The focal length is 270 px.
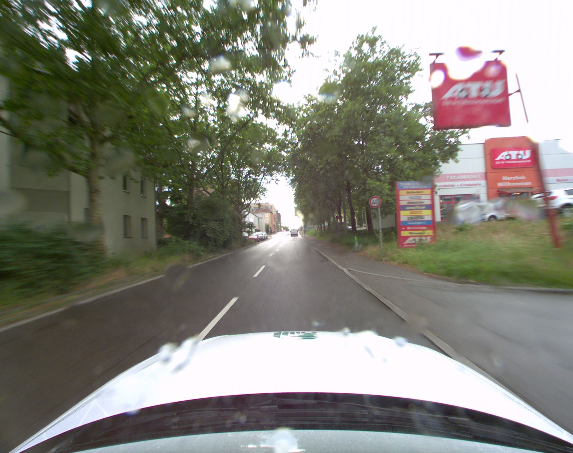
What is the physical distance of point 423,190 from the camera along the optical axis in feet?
44.8

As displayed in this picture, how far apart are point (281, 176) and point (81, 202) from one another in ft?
68.7

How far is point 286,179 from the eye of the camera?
3442 cm

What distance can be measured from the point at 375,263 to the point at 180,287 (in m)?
7.73

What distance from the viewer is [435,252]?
372 inches

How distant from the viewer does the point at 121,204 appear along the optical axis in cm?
1830

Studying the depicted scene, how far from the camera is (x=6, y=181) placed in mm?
12644

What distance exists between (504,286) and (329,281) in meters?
4.28

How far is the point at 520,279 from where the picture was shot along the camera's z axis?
21.4 feet

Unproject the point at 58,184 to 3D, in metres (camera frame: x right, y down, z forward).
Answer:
(-10.91, -1.97, 12.98)

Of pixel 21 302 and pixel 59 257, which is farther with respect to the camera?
pixel 59 257

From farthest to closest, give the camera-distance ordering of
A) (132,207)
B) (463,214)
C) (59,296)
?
1. (463,214)
2. (132,207)
3. (59,296)

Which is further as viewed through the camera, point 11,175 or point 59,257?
point 11,175

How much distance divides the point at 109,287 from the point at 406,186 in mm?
13260

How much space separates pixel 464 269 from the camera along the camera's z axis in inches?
295

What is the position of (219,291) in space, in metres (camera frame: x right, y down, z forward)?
(-1.74, 1.68, 6.93)

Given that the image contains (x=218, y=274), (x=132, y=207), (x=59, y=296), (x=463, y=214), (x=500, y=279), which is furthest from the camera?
(x=463, y=214)

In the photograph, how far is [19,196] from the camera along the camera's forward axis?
40.3 ft

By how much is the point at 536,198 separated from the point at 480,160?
45.3 ft

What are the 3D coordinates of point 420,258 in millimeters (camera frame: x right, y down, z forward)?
(4842, 1157, 9475)

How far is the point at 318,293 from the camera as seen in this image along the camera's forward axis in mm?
6564

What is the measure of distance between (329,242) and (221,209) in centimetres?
1548

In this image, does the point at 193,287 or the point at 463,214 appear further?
the point at 463,214
